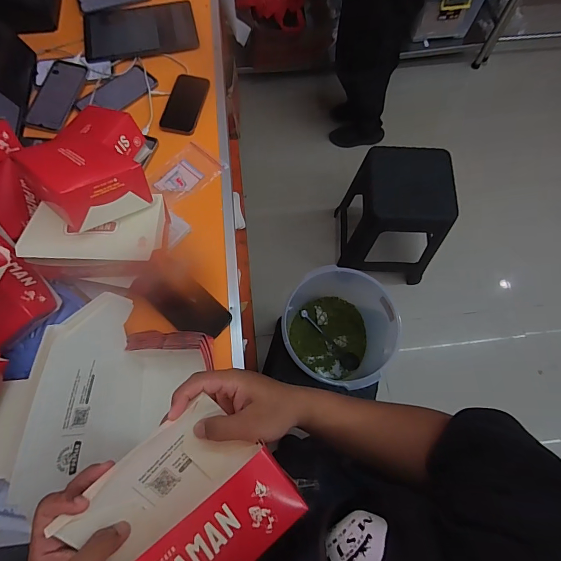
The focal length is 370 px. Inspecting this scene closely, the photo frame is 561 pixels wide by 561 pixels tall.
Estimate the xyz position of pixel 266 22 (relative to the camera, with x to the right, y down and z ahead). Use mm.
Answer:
(-60, -1117, 1597)

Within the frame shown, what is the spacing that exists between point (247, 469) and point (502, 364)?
5.409 ft

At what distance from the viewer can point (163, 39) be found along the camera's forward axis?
831mm

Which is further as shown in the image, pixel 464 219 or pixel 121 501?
pixel 464 219

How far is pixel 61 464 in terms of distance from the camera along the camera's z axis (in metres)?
0.439

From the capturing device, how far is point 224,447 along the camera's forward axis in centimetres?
38.8

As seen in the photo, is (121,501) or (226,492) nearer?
(226,492)

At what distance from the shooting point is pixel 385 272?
1.483 metres

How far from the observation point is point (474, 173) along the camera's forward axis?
6.527ft

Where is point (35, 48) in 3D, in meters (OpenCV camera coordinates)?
(-0.545, -0.517, 0.821)

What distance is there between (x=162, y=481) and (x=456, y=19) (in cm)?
209.4

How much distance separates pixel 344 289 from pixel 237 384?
3.172ft

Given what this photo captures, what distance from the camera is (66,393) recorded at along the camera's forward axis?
44.8 centimetres

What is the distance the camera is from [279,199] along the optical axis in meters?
1.927

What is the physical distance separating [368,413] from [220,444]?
0.542 ft

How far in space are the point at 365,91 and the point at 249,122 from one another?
0.634m

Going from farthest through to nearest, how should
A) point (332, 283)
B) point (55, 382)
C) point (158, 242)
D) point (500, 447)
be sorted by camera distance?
point (332, 283)
point (158, 242)
point (55, 382)
point (500, 447)

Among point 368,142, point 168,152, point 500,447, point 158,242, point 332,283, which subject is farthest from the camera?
point 368,142

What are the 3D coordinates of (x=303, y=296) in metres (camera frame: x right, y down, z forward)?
(0.057, 0.040, 0.917)

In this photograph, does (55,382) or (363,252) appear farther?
(363,252)

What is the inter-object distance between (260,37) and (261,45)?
3.0cm

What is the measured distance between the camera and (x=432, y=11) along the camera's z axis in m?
1.641

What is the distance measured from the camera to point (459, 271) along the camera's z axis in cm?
207.0
